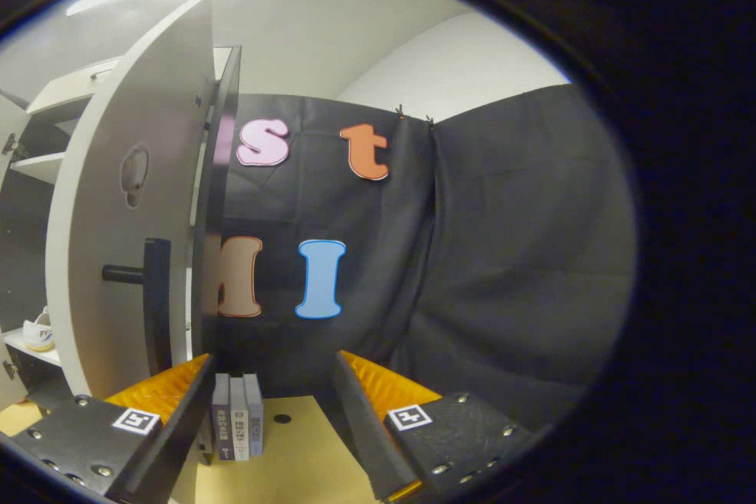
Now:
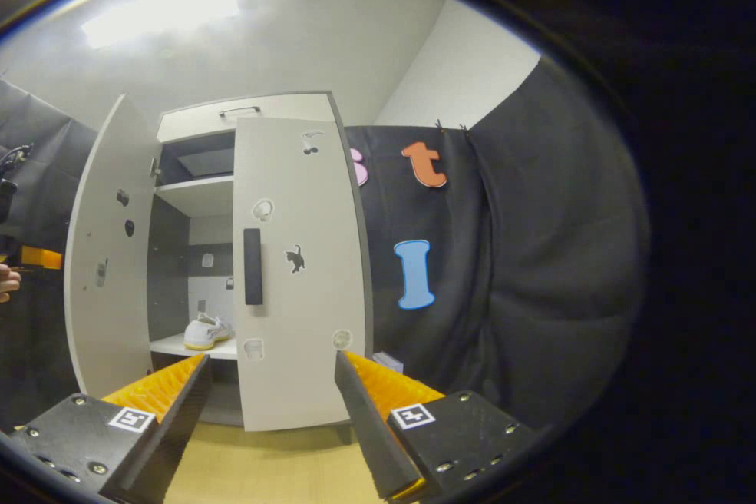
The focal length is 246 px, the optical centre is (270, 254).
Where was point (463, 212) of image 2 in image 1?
[399, 215]
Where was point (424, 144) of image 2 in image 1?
[372, 127]
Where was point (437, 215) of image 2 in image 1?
[364, 214]
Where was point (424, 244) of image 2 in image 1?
[338, 246]
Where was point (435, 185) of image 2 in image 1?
[371, 178]
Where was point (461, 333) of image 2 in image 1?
[369, 352]
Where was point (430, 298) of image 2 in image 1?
[334, 309]
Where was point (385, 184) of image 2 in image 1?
[308, 167]
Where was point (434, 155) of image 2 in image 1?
[381, 143]
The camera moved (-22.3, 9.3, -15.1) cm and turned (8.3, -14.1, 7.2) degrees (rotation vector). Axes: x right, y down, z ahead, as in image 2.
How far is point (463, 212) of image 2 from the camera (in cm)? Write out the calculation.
In image 1: (399, 215)
Lens distortion: too large to triangulate
Depth ≈ 87.9 cm
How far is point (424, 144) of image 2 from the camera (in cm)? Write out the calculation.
In image 1: (372, 127)
Lens distortion: too large to triangulate
Depth ≈ 97.2 cm
